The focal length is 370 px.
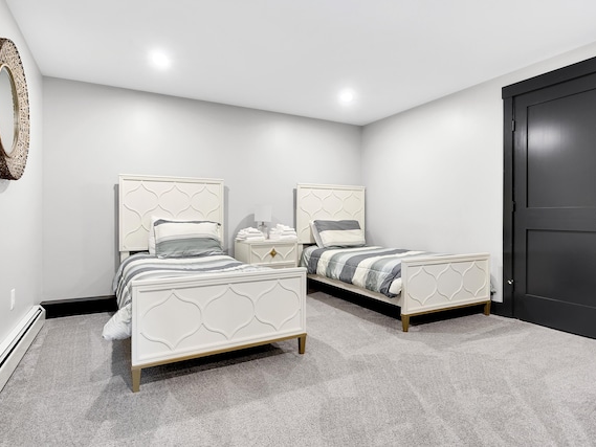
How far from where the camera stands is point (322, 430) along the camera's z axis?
1.73 metres

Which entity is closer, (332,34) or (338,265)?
(332,34)

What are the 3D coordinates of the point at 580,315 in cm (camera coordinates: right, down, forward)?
(241, 78, 306)

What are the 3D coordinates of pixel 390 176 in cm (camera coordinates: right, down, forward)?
(131, -67, 518)

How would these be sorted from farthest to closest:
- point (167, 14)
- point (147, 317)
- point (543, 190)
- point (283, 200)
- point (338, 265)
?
1. point (283, 200)
2. point (338, 265)
3. point (543, 190)
4. point (167, 14)
5. point (147, 317)

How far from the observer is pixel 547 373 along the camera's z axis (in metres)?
2.32

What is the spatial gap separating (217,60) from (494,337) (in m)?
3.45

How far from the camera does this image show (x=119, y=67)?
358cm

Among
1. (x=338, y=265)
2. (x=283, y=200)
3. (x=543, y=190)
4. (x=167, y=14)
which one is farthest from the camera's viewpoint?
(x=283, y=200)

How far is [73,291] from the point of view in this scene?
13.0ft

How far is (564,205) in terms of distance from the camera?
320 centimetres

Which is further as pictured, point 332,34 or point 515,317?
point 515,317

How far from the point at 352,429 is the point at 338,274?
7.94ft

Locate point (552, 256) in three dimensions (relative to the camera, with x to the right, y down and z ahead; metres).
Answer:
(2.34, 0.31, 3.30)

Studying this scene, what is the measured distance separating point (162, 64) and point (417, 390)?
345 centimetres

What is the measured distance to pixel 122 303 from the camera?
8.91ft

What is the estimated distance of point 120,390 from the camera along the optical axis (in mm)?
2154

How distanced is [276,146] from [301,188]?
678 mm

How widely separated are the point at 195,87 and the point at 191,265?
2082mm

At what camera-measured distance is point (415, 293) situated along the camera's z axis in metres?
3.25

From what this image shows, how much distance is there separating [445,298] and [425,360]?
1034mm

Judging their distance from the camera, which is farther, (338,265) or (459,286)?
(338,265)

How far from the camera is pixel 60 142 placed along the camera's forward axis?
3886 millimetres
